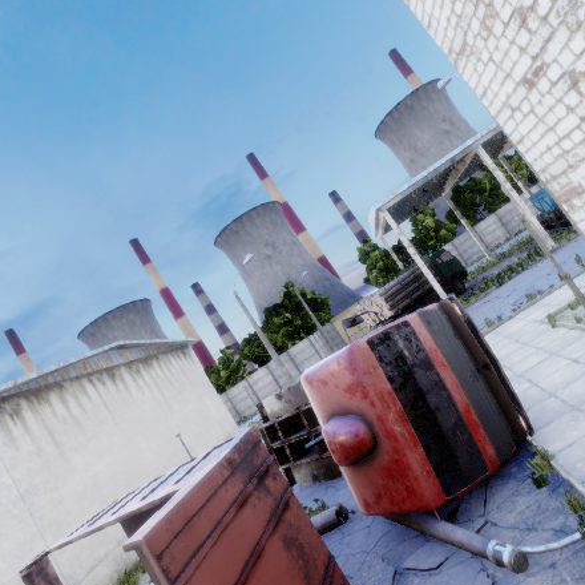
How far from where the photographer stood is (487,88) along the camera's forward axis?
855 centimetres

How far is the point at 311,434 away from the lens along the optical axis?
11.9 metres

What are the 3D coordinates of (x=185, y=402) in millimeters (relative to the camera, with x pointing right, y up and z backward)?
(-6337, -6502, -26065)

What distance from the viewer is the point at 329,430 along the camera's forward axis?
749cm

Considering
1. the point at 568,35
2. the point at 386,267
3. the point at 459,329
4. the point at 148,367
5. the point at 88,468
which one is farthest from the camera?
the point at 386,267

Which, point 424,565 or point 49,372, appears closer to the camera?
point 424,565

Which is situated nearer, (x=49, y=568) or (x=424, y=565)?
(x=424, y=565)

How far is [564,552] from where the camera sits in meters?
5.04

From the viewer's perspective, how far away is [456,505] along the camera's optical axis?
731 cm

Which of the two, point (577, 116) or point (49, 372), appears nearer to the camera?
point (577, 116)

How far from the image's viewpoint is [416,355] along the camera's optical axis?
23.9ft

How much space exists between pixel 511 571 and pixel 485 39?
332 inches

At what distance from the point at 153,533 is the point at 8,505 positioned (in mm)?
14020

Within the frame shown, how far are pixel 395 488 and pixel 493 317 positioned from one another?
13.6m

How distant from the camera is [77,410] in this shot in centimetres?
1846

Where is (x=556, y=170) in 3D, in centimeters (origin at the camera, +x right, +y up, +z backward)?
(527, 243, -816)

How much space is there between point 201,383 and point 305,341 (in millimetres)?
18466

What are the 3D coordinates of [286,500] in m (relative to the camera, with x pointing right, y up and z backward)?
(-0.06, -2.76, -5.80)

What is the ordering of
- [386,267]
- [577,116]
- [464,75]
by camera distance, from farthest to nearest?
[386,267]
[464,75]
[577,116]

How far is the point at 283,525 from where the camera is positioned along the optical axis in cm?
548

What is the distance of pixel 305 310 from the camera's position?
51.5 metres

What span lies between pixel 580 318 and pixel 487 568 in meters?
8.32

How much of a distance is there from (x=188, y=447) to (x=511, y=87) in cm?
2229
